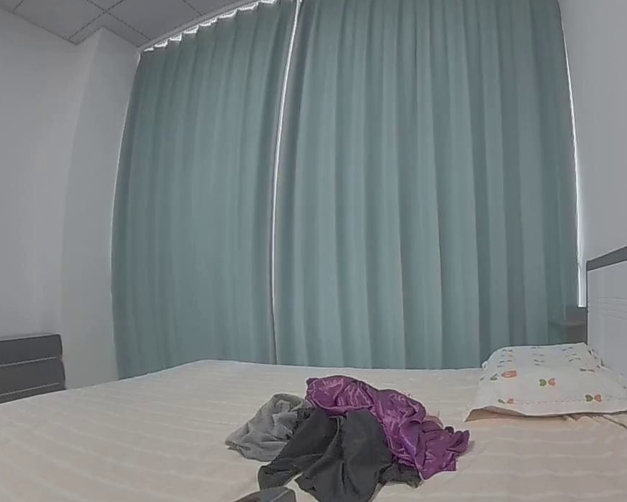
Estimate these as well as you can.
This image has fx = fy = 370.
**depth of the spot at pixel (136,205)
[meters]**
3.022 m

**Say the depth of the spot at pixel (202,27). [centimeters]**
297.7 cm

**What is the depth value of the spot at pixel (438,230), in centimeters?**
185.5 cm

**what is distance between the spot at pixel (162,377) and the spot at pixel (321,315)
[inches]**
35.0 in

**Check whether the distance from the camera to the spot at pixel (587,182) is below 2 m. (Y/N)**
Y

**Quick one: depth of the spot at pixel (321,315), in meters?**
2.121 m

